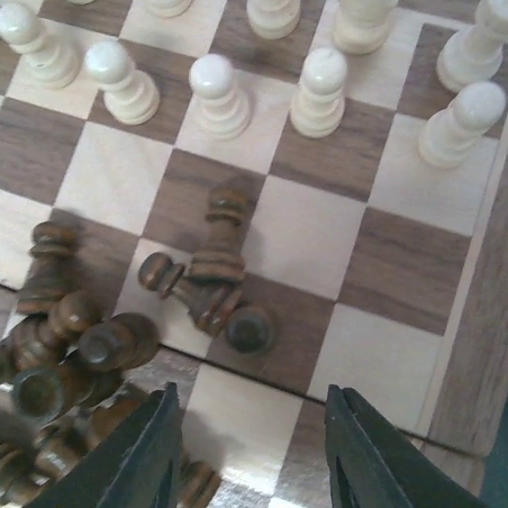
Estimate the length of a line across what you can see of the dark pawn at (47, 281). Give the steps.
True size: about 2.6 cm
Edge pixels: (40, 313), (60, 226)
Size in pixels = sqrt((60 - 40)^2 + (313 - 226)^2) = 89 px
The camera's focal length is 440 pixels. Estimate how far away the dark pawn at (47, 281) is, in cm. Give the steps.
Distance from the camera = focal length * true size / size in pixels = 440 * 2.6 / 89 = 12.9 cm
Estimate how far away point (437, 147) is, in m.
0.121
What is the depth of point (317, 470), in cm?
12.1
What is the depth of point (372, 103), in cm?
13.2
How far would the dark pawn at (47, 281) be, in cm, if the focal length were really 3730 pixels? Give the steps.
Distance from the camera = focal length * true size / size in pixels = 3730 * 2.6 / 89 = 109.0 cm
